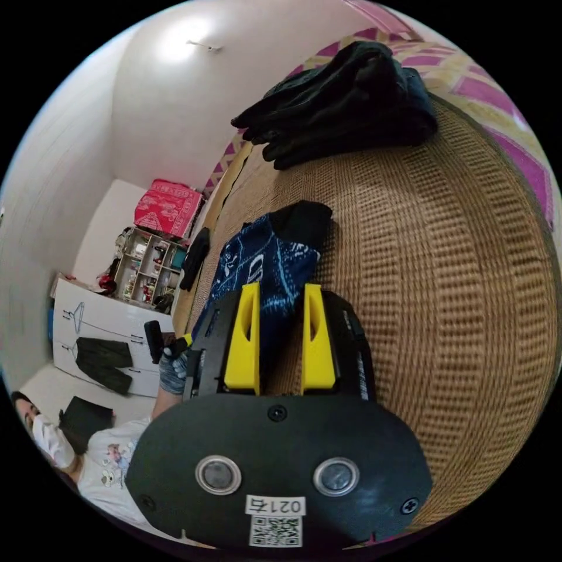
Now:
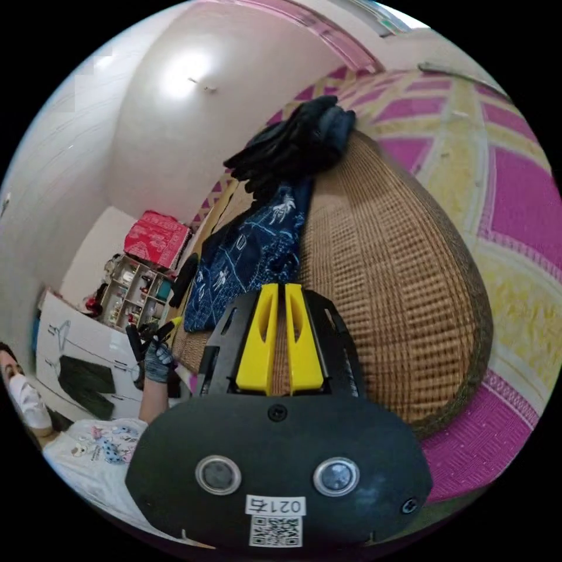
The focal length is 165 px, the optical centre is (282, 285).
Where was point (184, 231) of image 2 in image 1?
[196, 197]
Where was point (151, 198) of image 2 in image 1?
[158, 166]
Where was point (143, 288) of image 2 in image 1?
[157, 259]
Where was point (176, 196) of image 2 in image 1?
[185, 161]
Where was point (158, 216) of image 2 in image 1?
[168, 184]
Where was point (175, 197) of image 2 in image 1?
[185, 163]
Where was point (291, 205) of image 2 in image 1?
moved
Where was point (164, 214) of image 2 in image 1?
[174, 181]
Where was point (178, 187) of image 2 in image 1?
[187, 152]
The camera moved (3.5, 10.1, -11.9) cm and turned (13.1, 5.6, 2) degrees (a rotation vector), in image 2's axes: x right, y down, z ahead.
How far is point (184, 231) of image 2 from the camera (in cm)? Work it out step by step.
Same point in image 1: (196, 197)
Lens distortion: too large to triangulate
Depth by eye ≈ 251.6 cm
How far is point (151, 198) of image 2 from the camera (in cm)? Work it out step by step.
Same point in image 1: (158, 166)
Lens distortion: too large to triangulate
Depth by eye ≈ 203.7 cm
